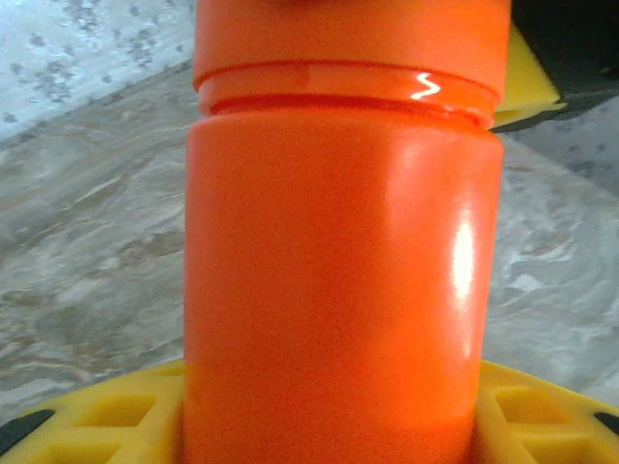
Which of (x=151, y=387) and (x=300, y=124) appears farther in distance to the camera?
(x=151, y=387)

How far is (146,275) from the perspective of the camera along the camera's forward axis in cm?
33.2

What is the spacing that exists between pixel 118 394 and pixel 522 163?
1.829 feet

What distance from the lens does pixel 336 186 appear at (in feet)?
0.16

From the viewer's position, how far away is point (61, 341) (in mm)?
289

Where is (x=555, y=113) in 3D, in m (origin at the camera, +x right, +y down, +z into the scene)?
(0.064, -0.032, 0.100)

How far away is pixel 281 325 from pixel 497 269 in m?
0.40

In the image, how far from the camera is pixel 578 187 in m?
0.50

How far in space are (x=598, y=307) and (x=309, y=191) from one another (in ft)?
1.48

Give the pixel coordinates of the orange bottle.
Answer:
(454,260)

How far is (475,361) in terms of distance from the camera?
61 mm

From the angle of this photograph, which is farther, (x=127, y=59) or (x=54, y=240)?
(x=127, y=59)

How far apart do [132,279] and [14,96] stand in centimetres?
25.0

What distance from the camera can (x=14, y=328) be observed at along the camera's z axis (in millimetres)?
289

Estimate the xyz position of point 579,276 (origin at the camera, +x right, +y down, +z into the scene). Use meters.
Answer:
(0.286, 0.048, 0.404)

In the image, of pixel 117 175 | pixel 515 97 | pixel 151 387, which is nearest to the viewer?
pixel 151 387

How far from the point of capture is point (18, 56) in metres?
0.38

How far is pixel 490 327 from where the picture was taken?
35.2 centimetres
